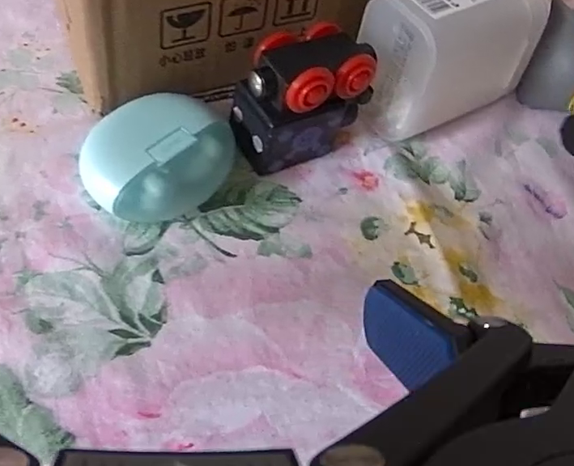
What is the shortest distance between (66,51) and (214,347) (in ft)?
0.516

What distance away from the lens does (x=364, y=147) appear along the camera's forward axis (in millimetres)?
253

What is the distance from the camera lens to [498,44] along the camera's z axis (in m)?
0.234

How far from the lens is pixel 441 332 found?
11.3cm

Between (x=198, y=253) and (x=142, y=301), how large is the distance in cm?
2.7

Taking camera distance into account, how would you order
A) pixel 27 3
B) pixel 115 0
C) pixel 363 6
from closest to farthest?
pixel 115 0
pixel 363 6
pixel 27 3

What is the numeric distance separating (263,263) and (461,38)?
0.114 meters

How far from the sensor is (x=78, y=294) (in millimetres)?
194

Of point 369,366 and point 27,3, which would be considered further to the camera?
point 27,3

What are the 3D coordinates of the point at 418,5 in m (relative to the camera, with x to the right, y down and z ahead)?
(0.052, -0.084, 0.216)

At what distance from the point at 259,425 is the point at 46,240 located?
0.097 metres

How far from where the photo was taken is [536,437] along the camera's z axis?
6.9 centimetres

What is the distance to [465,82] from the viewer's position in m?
0.239

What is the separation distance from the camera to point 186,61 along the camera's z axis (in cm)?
22.8

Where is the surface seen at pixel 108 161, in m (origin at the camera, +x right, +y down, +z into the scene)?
(-0.062, -0.024, 0.202)

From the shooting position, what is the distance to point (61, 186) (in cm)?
21.5

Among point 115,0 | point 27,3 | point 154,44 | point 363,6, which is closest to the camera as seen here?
point 115,0

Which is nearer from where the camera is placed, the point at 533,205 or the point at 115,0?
the point at 115,0

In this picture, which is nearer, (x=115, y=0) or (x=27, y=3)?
(x=115, y=0)

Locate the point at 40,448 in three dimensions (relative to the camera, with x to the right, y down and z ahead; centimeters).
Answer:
(-7.0, 6.7, 16.3)

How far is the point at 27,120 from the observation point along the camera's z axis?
22.8 cm

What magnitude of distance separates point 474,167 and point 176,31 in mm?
140

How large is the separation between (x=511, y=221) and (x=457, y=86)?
0.061 m
